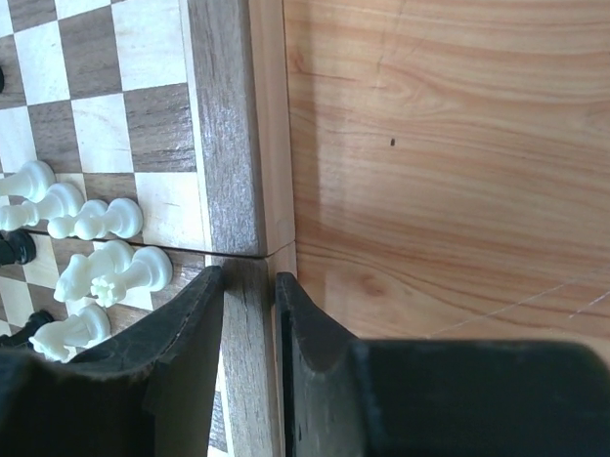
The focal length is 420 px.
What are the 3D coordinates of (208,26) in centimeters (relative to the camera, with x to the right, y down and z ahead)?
(-3.2, -6.6, 13.4)

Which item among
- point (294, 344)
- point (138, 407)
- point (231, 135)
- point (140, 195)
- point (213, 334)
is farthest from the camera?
point (140, 195)

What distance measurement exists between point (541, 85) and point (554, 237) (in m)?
0.043

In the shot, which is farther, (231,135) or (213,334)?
(231,135)

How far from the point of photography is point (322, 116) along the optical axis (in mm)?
145

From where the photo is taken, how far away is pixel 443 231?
13.9 cm

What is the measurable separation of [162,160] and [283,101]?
0.170 ft

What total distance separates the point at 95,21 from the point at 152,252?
0.092 metres

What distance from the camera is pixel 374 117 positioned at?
0.138m

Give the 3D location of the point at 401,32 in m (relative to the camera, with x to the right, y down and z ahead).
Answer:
(0.029, -0.059, 0.129)

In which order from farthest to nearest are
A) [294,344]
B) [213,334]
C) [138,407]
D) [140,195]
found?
[140,195] > [213,334] > [294,344] > [138,407]

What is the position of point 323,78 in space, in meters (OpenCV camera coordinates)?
(0.006, -0.051, 0.142)

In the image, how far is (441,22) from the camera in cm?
12.4

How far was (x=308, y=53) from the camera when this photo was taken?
0.142 m

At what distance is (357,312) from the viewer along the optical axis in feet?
0.523

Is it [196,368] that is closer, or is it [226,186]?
[196,368]

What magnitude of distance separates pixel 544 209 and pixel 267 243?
8.5cm

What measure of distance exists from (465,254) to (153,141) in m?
0.118

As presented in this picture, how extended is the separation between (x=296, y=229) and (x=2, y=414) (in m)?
0.134

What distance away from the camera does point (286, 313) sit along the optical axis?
3.92 inches

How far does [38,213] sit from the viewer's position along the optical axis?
7.12 inches

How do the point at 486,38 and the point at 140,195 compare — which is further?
the point at 140,195

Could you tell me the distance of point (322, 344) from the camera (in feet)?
0.262
